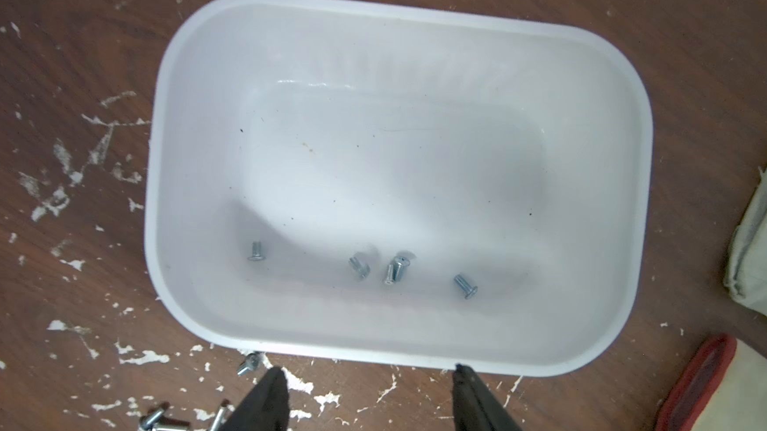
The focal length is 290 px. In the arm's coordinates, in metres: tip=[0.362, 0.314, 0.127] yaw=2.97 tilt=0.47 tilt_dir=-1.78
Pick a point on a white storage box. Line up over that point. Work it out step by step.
White storage box: at (399, 357)
Spot straight below the gripper: (366, 296)
Error right in the image ~ 0.017 m
Error up in the image ~ -0.013 m
Image right, in the arm's axes = (cos(yaw), sin(yaw)) = (cos(2.97), sin(2.97)) = (-0.985, 0.171)
Image up, in the arm's axes = (-sin(yaw), cos(yaw)) = (-0.171, -0.985)
Move = error right * image right + error up * image up = 0.017 * (-0.985, 0.171) + (-0.013) * (-0.171, -0.985) = (-0.015, 0.016) m
Target = tip + move = (0.362, 0.314) + (-0.015, 0.016) = (0.347, 0.330) m
Distance to move = sqrt((-0.015)**2 + 0.016**2) = 0.022 m
Lined up to begin with (within 0.02 m)? 0.022 >= 0.02, so no
